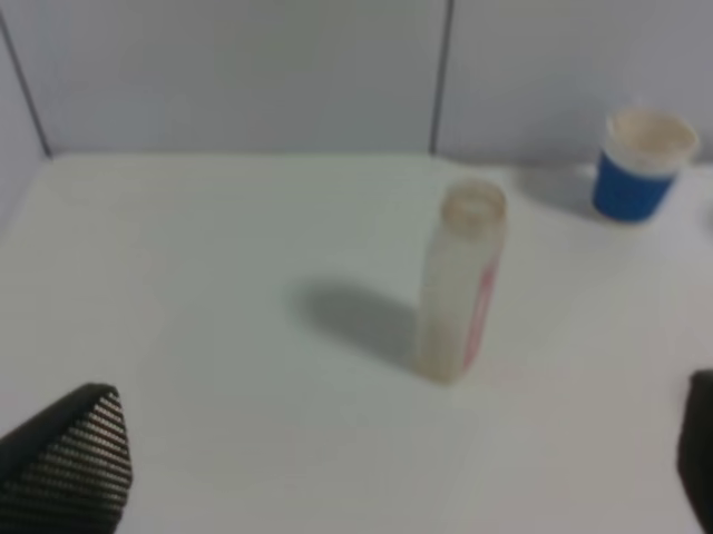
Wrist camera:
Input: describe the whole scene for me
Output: a pale, translucent bottle with a reddish strip stands upright on a white surface, with a blue container with a pale top further back on the right. grey panels line the back, and dark gripper fingers poke in at the left and right edges. the picture is a bit blurry.
Input: Distance between the bottle at pixel (459, 284) and pixel (328, 516) please
I need it in m.
Output: approx 0.133 meters
Input: Which has more distance from the camera: pixel (277, 16) or the bottle at pixel (459, 284)?
Output: Looks like pixel (277, 16).
Input: the depth at pixel (533, 156)? I need it in m.
Output: 0.617 meters, roughly.
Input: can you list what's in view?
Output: a pale bottle, a blue and white cup-like container, a white table, grey panels behind it and dark gripper parts at the edges.
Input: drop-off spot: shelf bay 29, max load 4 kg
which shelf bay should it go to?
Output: it should go to shelf bay 29.
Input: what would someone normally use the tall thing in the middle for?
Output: holding a drink or other liquid
